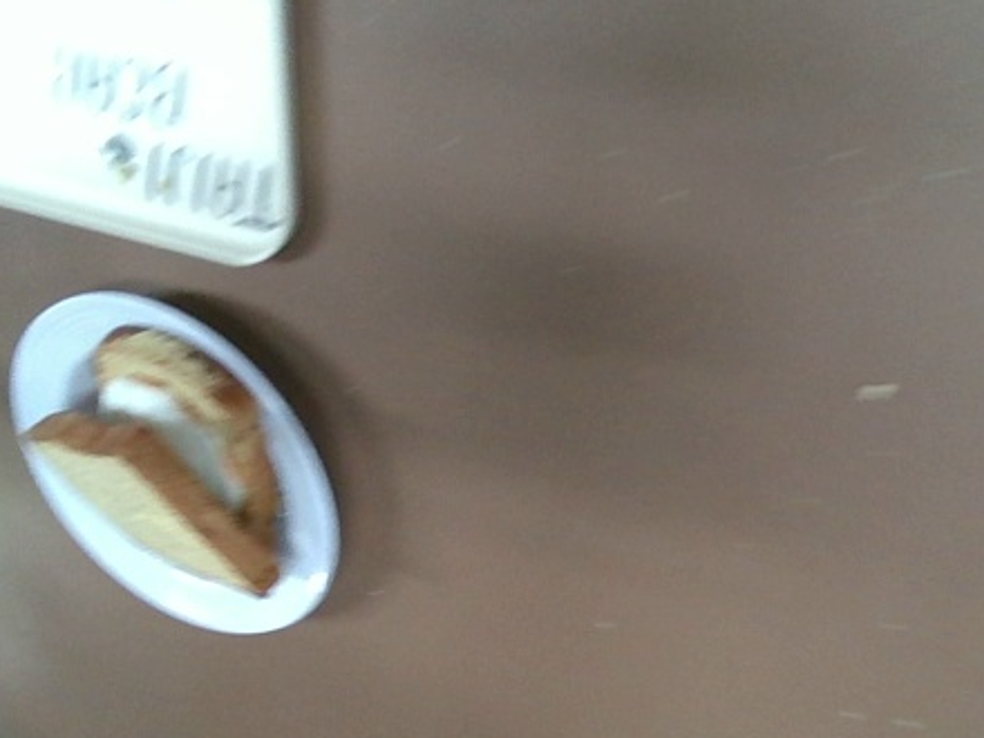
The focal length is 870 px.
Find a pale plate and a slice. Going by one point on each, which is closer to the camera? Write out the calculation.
Pale plate: pixel (52, 379), depth ≈ 49.2 cm
Slice: pixel (117, 464), depth ≈ 40.9 cm
Comparison: 40.9 < 49.2
Closer: slice
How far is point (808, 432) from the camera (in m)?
0.367
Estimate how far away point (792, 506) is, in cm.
38.7
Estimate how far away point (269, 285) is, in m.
0.440
